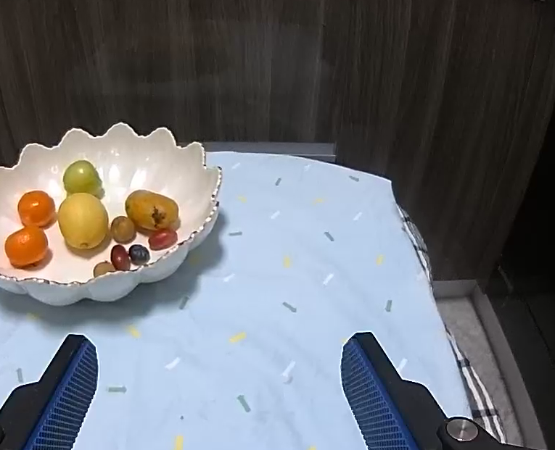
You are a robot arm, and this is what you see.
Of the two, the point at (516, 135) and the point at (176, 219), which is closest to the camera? the point at (176, 219)
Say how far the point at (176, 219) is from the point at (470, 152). 58.0 cm
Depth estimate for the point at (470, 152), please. 78.4 cm
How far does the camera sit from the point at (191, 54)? 65.0 cm
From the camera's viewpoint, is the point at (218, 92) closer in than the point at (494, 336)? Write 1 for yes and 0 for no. 1
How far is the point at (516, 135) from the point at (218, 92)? 56.1 cm
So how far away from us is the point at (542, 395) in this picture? 70.9 cm
